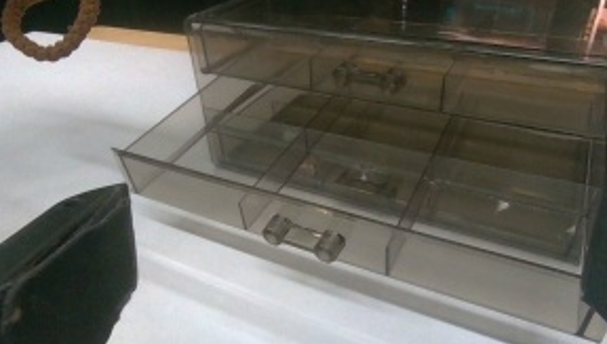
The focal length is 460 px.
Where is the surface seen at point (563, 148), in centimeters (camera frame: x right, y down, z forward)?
(11.8, -1.0, 20.5)

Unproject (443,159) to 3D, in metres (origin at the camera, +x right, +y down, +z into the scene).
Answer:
(0.072, -0.006, 0.235)

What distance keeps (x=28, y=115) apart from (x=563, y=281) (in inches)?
17.23

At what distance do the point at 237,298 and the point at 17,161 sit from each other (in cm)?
23.3

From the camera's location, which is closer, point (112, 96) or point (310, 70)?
point (310, 70)

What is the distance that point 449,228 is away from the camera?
9.95 inches

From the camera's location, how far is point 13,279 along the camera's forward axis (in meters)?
0.058

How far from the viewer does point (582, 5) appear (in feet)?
0.855

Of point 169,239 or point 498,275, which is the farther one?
point 169,239

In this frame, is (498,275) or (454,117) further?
(454,117)

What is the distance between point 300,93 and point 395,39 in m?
0.064

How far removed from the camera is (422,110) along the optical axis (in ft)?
0.746

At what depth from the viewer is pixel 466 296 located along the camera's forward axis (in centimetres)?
17.9

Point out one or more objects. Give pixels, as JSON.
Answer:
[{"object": "ring", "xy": [51, 20]}, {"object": "open drawer", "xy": [308, 188]}]

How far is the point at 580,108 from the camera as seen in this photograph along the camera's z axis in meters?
0.193

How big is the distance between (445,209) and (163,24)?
150.8 cm

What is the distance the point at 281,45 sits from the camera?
247 mm

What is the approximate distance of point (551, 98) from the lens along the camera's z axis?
19.6 cm
